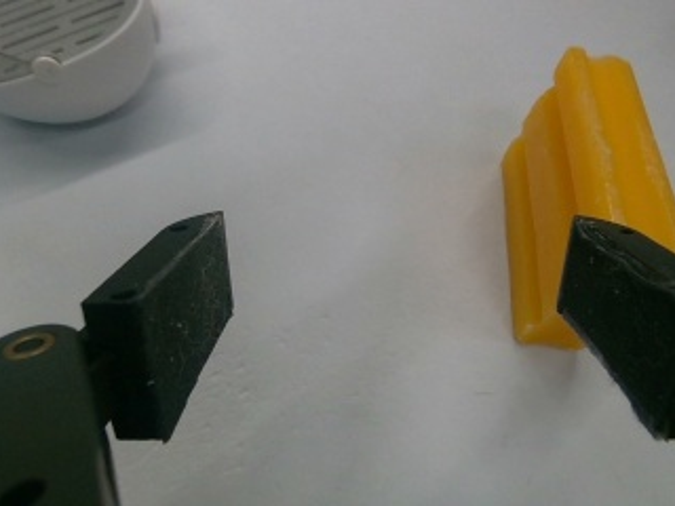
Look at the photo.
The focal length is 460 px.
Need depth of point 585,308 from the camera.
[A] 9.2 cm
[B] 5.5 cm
A
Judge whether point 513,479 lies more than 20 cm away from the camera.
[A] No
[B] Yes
A
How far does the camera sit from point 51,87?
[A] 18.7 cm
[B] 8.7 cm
A
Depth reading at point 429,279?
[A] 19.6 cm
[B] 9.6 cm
A
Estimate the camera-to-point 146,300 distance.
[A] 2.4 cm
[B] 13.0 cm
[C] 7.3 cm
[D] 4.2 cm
C
